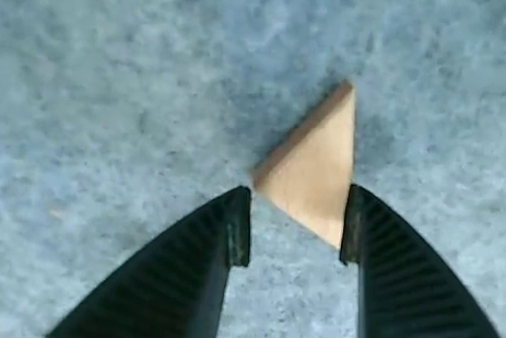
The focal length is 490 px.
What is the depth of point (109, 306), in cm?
8.3
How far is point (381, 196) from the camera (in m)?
0.132
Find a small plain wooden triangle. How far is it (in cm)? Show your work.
Location: (305, 176)
Endpoints: (270, 153), (352, 166)
Size in the image = sqrt((352 - 270)^2 + (166 - 153)^2) = 83 px
Physical size ≈ 2.1 cm
Depth = focal length * physical size / size in the image = 490 * 2.1 / 83 = 12.4 cm
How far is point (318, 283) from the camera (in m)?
0.145
